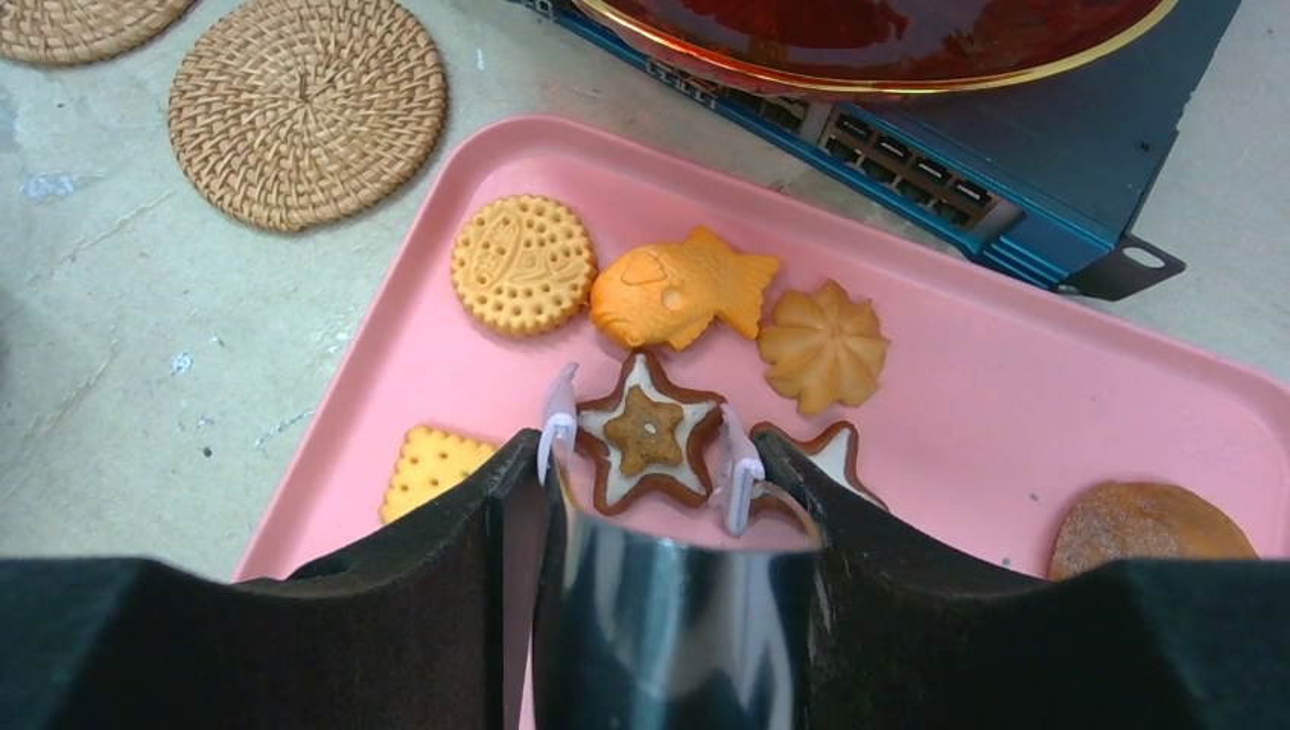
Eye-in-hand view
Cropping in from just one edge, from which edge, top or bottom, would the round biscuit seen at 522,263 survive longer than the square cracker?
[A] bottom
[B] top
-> [A] bottom
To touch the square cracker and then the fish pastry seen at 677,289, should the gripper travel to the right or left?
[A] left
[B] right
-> [B] right
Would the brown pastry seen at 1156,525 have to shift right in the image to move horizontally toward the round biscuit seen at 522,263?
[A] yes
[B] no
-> [B] no
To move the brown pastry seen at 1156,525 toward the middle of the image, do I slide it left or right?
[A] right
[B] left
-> [B] left
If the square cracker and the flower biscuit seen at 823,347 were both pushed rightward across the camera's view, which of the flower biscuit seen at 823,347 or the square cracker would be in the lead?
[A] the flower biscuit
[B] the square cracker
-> [A] the flower biscuit
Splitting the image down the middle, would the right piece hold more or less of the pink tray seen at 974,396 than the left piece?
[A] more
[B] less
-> [A] more
